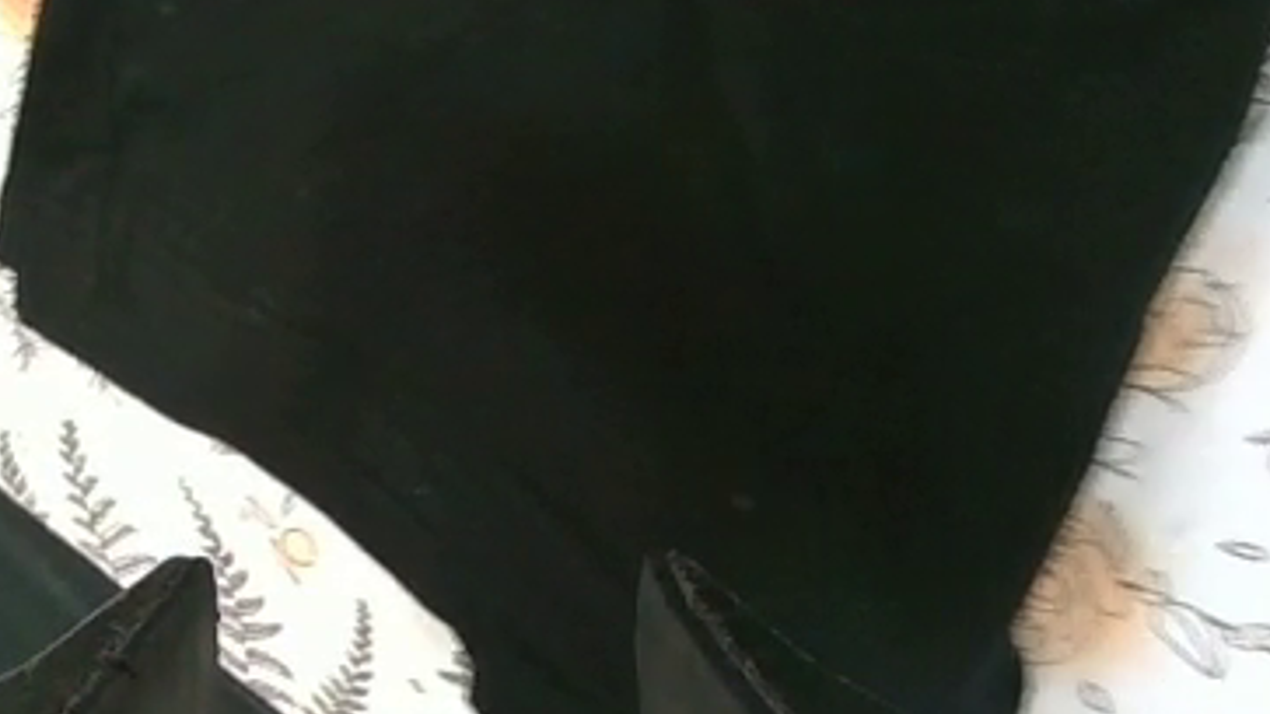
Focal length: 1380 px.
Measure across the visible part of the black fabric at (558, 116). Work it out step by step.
Real size ~ 17.7 cm
Endpoints: (40, 29), (1188, 223)
Size in pixels = sqrt((1188 - 40)**2 + (223 - 29)**2) = 1164 px
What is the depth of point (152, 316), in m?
0.251
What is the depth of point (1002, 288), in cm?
17.2
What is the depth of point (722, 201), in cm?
18.4
